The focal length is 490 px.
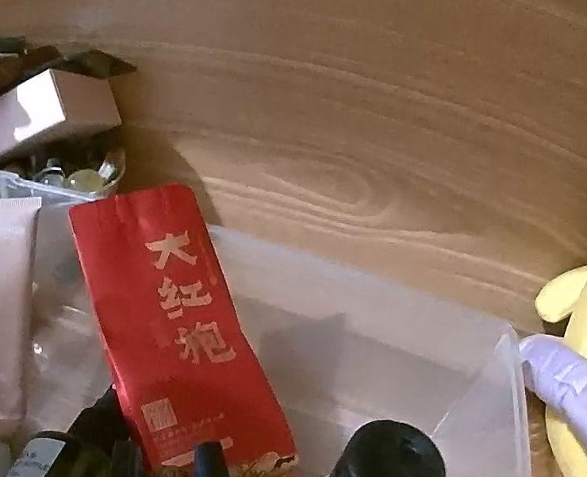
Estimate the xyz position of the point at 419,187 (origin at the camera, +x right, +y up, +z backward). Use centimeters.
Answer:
(8.0, 3.3, -30.0)

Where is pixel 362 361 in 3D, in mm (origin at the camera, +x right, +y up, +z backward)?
(33, -54, -219)

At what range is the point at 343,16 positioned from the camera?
263 millimetres

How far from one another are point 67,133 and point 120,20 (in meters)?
0.087

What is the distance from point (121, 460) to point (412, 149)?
24.7cm

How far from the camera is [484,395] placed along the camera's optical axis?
189 mm

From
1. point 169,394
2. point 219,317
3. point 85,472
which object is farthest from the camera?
point 219,317

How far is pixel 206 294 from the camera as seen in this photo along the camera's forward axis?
7.53 inches

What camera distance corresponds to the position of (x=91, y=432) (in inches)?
5.94

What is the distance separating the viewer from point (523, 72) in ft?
0.828

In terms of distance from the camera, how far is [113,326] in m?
0.172

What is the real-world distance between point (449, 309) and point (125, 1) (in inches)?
10.20

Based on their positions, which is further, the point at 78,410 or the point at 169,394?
the point at 78,410

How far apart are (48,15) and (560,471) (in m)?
0.428

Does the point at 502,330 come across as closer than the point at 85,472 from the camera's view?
No

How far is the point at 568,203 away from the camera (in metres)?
0.277

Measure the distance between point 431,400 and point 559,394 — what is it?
2.52 inches

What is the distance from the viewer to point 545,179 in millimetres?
276

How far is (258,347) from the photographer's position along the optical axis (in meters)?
0.228

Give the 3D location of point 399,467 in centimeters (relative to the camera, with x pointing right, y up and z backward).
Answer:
(2.7, -5.0, -10.2)

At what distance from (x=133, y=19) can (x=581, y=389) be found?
0.315 meters

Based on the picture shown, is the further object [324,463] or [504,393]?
[324,463]

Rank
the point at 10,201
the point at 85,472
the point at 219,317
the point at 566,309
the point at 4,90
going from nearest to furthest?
the point at 85,472 < the point at 219,317 < the point at 10,201 < the point at 4,90 < the point at 566,309
